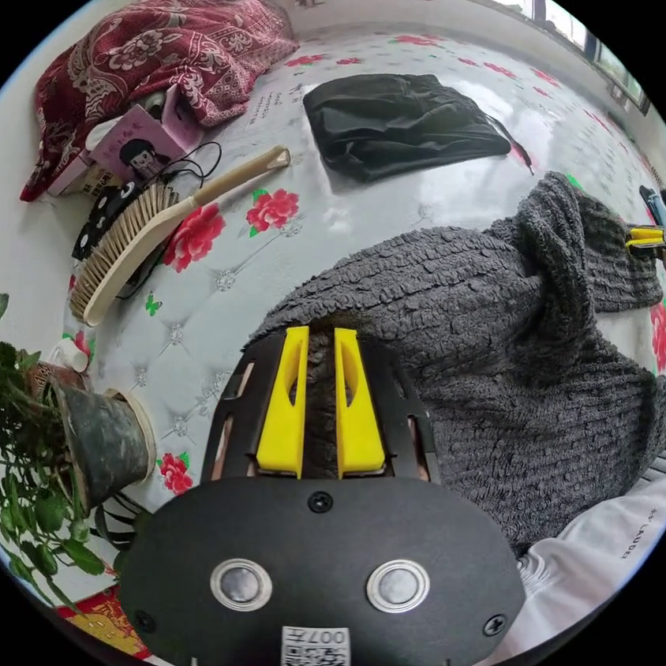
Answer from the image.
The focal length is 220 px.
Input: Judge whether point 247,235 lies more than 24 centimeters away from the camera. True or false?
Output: true
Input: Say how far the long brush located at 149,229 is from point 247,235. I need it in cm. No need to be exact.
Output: ~19 centimeters
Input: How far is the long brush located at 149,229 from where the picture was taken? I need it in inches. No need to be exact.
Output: 11 inches from the camera.
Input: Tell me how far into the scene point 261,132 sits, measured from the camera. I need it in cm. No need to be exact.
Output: It's roughly 35 centimeters from the lens.
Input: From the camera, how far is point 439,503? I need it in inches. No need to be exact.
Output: Depth: 2 inches.
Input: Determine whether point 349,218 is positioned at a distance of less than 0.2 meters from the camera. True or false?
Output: false
